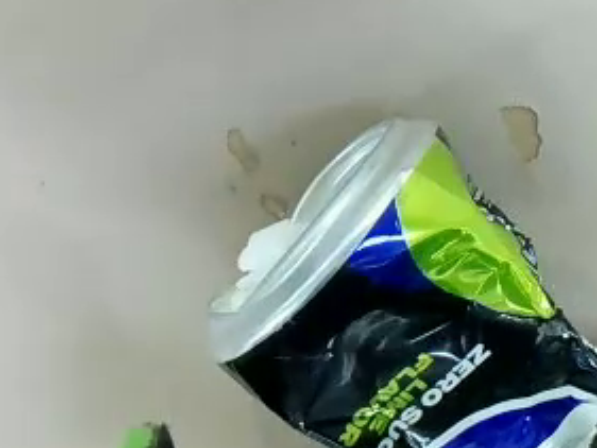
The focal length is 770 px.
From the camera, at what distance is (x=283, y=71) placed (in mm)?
154

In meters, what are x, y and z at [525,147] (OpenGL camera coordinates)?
(0.047, 0.016, -0.153)

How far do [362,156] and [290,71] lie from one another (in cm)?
3.9

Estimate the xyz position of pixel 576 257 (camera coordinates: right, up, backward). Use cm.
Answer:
(6.0, -0.7, -15.8)

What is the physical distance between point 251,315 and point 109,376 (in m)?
0.07

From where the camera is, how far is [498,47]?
14.8 cm

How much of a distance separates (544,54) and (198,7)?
0.07 m

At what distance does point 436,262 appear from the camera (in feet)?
0.37

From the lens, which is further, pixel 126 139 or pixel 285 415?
pixel 126 139

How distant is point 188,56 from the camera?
0.15 meters

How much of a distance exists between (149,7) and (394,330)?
8.5cm

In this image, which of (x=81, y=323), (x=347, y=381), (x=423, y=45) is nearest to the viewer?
(x=347, y=381)

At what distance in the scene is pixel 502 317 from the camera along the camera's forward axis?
11.6cm

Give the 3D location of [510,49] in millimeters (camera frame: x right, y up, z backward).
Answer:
(43, 35, -148)

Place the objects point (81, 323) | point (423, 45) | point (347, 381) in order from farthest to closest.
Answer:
point (81, 323) → point (423, 45) → point (347, 381)

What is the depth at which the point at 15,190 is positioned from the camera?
16.7cm

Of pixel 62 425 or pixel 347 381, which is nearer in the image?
pixel 347 381

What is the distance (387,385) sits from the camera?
0.392ft

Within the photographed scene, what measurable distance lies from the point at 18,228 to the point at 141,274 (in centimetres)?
3.1

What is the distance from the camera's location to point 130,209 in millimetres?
165

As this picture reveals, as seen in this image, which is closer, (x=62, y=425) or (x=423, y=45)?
(x=423, y=45)

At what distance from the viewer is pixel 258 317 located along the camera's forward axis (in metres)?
0.12

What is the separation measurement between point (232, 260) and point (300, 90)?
0.04m
